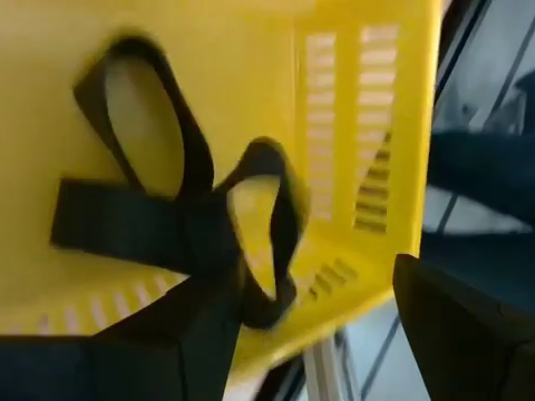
* **the black binder clip at pixel (185, 227) left-right relation to gripper:** Left
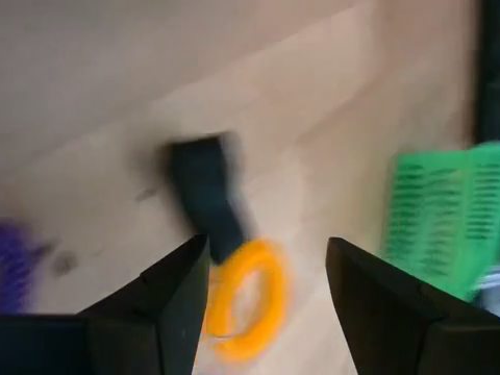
* **the green tray at pixel (446, 218) left-right relation to gripper:** Right
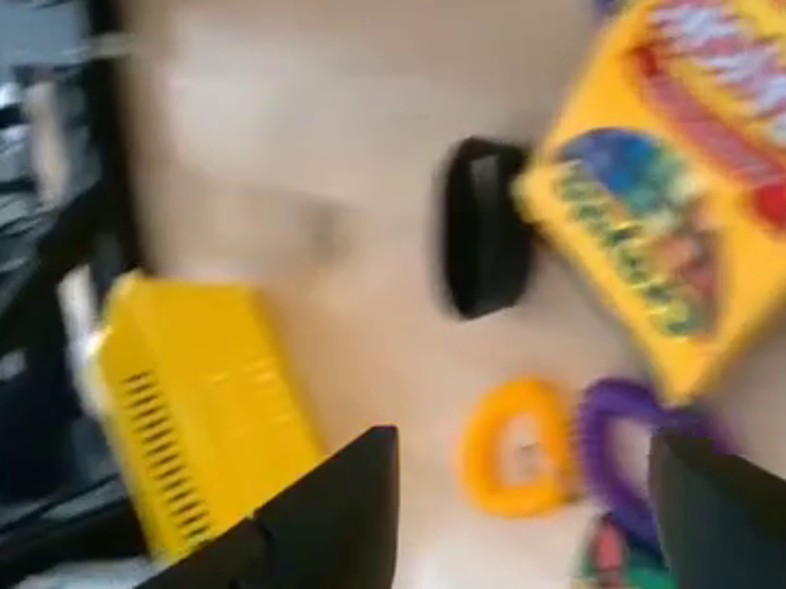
* **the pack at pixel (730, 135) left-right relation to gripper:** Right
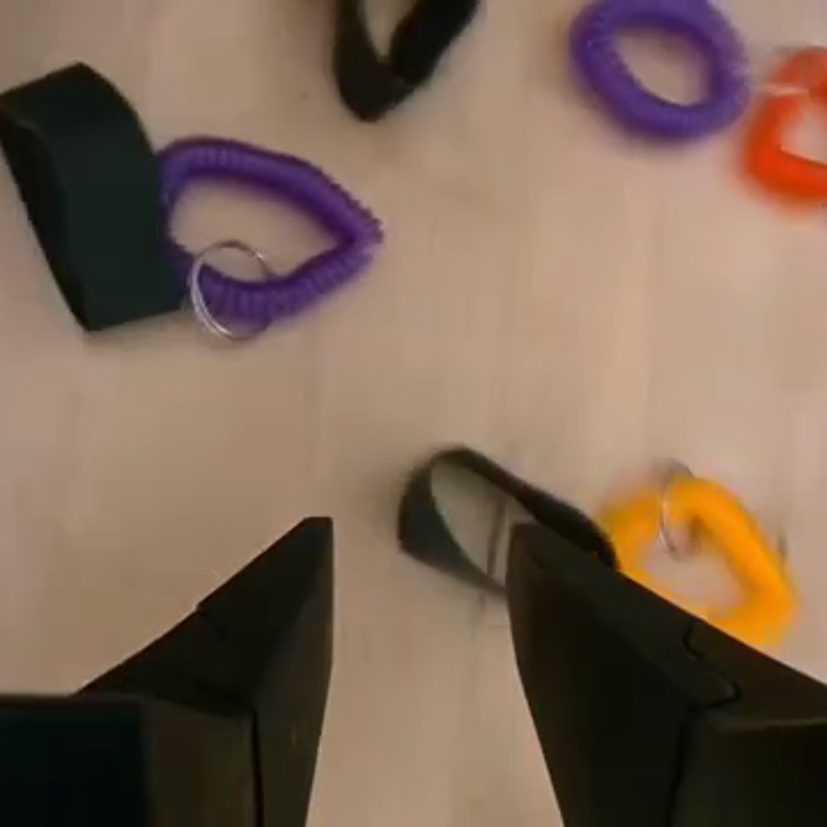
* **the black clip at pixel (467, 511) left-right relation to gripper:** Right
